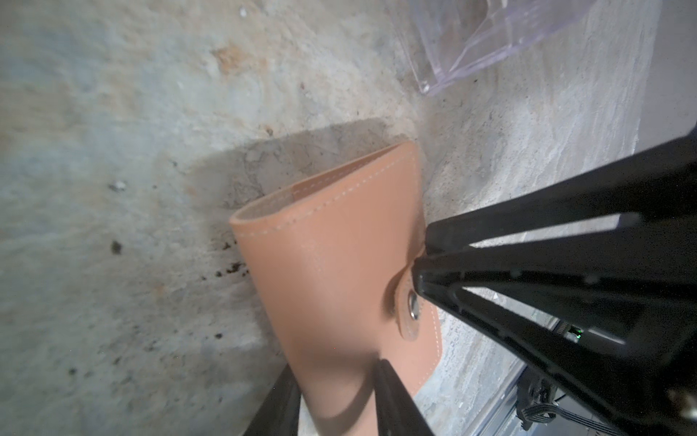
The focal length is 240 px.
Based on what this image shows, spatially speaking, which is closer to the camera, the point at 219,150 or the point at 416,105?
the point at 219,150

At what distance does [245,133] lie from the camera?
0.073 m

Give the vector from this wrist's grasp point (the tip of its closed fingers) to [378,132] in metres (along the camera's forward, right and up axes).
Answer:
(0.006, 0.018, 0.089)

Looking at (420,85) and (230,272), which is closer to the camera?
(230,272)

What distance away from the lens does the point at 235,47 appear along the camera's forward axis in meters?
0.068

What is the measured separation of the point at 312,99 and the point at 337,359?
3.19 inches

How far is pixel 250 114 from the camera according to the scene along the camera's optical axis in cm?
7.3

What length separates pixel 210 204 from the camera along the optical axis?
0.071 m

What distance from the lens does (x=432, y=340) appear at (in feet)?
0.404

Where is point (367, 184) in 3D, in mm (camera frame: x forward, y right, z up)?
(79, 10, 14)

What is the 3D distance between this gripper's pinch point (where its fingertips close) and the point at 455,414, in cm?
15.0

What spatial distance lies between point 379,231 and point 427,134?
61mm

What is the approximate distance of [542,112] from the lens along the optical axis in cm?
18.1

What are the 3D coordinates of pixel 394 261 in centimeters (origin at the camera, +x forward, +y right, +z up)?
(9.3, 2.2, -1.1)

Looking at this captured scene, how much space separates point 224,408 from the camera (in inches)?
3.28

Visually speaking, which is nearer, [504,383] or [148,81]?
[148,81]

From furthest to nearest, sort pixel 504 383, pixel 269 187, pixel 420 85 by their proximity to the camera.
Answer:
pixel 504 383 > pixel 420 85 > pixel 269 187

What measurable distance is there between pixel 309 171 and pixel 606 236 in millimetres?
91

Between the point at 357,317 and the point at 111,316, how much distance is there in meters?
0.068

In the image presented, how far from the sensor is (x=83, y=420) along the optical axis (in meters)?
0.063

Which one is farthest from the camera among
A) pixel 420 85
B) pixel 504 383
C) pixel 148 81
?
pixel 504 383

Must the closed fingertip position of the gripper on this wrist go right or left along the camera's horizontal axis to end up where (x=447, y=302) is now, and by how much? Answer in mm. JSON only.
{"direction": "right", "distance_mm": 46}

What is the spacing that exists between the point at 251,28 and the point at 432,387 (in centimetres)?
19.5

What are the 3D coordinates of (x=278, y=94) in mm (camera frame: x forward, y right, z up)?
(77, -18, 40)

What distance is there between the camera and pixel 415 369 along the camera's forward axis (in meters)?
0.113

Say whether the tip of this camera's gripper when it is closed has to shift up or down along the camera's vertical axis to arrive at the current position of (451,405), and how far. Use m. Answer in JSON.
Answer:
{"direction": "down", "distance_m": 0.069}

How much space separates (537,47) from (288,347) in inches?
8.83
